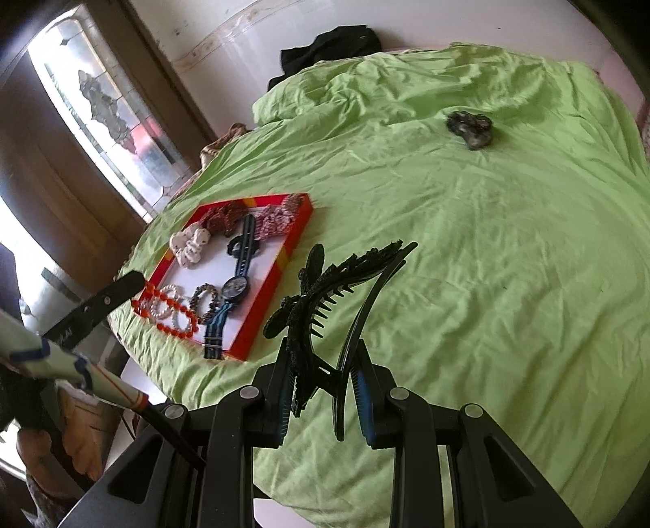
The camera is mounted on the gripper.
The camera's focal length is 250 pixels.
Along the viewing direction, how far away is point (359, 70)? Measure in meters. 0.468 m
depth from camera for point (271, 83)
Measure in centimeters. 68.1 cm
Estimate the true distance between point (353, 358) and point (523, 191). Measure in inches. 14.7 in
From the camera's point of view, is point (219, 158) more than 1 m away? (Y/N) N
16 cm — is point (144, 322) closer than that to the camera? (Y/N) N
